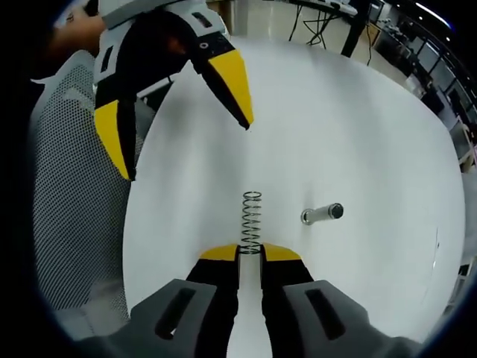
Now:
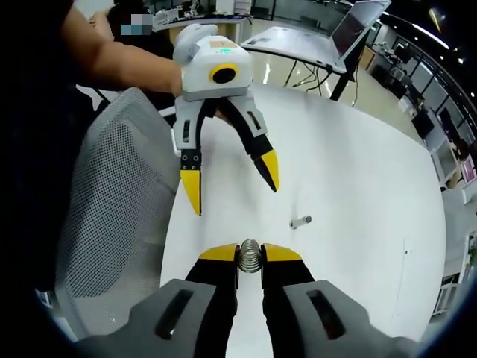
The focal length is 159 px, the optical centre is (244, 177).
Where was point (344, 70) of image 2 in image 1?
[354, 10]
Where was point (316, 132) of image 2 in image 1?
[329, 85]
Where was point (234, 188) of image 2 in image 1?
[210, 158]
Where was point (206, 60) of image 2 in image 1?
out of view
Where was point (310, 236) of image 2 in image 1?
[333, 234]
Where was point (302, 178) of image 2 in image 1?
[317, 141]
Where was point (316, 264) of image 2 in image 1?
[340, 276]
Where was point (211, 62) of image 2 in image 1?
out of view
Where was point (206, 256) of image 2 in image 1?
on the gripper
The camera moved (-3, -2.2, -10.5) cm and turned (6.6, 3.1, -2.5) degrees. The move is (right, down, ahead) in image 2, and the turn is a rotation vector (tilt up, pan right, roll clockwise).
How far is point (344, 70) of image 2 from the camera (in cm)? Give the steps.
Match in image 1: (354, 10)
Lens distortion: too large to triangulate
Estimated depth ~ 24.7 cm
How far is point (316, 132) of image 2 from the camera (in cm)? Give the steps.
Match in image 1: (329, 85)
Lens distortion: too large to triangulate
Estimated depth ~ 35.1 cm
